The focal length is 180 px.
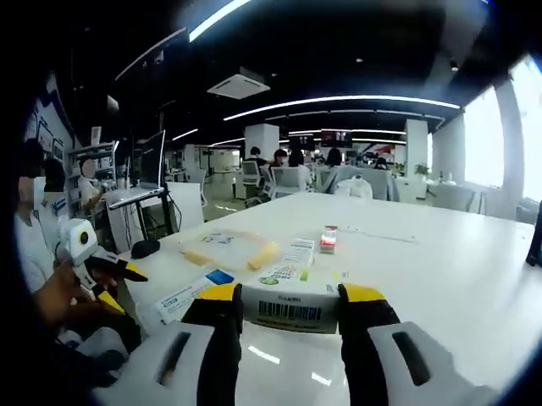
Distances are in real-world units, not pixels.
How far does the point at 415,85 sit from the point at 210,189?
223.98 inches

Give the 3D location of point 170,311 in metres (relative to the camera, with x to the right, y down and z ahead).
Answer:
(-0.145, 0.128, 0.152)

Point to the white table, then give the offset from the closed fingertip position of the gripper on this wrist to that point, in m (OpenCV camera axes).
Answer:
(440,254), offset (0.414, 0.081, 0.234)

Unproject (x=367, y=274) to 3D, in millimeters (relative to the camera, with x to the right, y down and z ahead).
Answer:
(162, 143, 331)

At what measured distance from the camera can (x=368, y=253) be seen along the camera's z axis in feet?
1.374

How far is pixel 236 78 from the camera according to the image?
93.14 inches

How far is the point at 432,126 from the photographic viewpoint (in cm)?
392.3

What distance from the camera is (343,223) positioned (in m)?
0.635

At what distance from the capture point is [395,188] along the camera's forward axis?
1184mm

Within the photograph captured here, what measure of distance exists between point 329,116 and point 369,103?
4.631ft

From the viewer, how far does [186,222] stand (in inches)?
71.94

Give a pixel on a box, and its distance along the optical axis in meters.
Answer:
(290, 302), 0.094 meters

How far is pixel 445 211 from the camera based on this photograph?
2.540 ft

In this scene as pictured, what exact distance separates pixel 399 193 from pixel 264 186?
222.0 cm

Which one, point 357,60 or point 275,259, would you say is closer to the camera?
point 275,259

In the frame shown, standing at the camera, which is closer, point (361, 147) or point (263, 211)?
point (263, 211)

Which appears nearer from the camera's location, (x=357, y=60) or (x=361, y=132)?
(x=357, y=60)

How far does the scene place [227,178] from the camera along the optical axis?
4960 mm

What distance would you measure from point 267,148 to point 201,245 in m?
4.908
